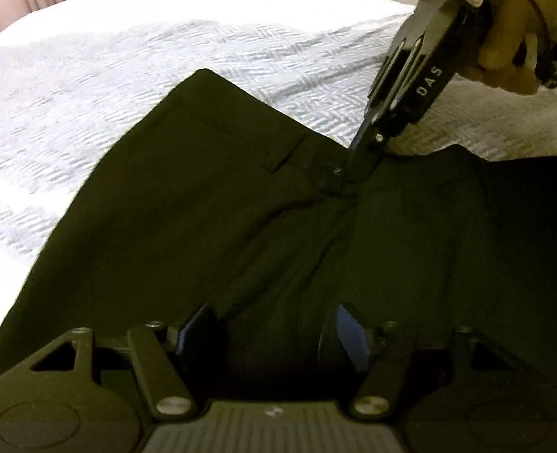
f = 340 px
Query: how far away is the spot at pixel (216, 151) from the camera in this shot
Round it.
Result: 19 cm
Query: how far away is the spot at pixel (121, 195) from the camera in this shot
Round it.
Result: 17 cm
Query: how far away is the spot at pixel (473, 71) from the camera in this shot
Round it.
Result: 17 cm
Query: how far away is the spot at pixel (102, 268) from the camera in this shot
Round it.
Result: 15 cm
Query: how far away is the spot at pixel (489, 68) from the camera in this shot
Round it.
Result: 16 cm
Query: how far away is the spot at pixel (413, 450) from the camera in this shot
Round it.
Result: 5 cm
